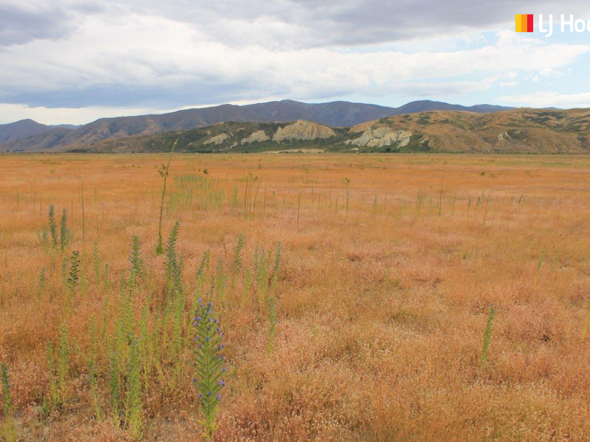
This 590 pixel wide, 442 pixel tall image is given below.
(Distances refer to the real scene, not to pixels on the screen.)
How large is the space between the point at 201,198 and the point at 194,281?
11.1 metres

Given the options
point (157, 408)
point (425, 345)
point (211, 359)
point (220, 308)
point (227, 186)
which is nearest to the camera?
point (211, 359)

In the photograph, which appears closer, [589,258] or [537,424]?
[537,424]

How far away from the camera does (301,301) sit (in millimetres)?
6031

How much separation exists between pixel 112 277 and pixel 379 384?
553cm

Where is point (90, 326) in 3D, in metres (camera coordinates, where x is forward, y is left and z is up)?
(4.12, 2.33, -1.20)

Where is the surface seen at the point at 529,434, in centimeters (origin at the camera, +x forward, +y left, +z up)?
(306, -208, -189)

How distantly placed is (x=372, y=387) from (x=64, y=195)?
19806 millimetres

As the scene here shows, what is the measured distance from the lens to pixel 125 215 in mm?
13478

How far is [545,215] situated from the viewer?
47.8 feet

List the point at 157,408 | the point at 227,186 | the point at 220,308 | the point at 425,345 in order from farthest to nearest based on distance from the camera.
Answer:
the point at 227,186 → the point at 220,308 → the point at 425,345 → the point at 157,408

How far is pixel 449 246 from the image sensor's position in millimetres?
10061

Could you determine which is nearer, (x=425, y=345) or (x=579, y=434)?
(x=579, y=434)

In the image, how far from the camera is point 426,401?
3.44 m

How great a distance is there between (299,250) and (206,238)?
2.94 meters

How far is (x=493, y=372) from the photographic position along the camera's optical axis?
4.10 metres

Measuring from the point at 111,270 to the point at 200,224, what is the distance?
180 inches

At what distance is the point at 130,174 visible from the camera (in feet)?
111

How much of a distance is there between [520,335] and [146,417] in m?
5.07

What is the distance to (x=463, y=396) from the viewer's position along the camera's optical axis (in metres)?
3.57

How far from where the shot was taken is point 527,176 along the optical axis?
1356 inches

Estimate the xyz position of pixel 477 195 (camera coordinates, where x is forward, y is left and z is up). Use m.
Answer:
(22.02, -11.54, 1.63)

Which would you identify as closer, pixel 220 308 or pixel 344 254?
pixel 220 308
